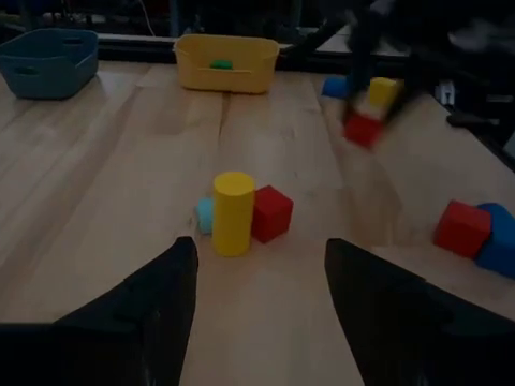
Are my finger tips less than 7.3 cm off from the yellow cylinder at <234, 183>? Write 1 for yes and 0 for no. 0
Where does the red cube at <271, 203> sit, left or right, with respect to the gripper? right
After going 7 cm forward, am I still short of the red cube at <271, 203>? Write 1 for yes and 0 for no. 1
